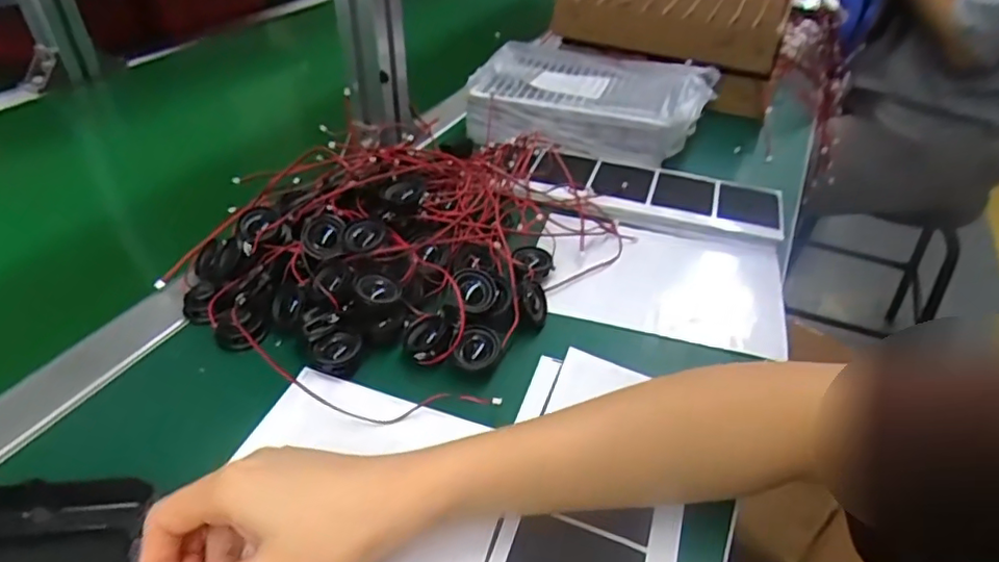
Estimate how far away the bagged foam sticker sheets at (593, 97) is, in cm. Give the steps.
Opposite edges: (466, 86), (699, 118)
Real span ≈ 23.5 cm
Span in the image = sqrt((699 - 466)^2 + (118 - 86)^2) = 235 px
Focal length ≈ 610 px
Distance = focal length * real span / span in the image = 610 * 23.5 / 235 = 61.0 cm
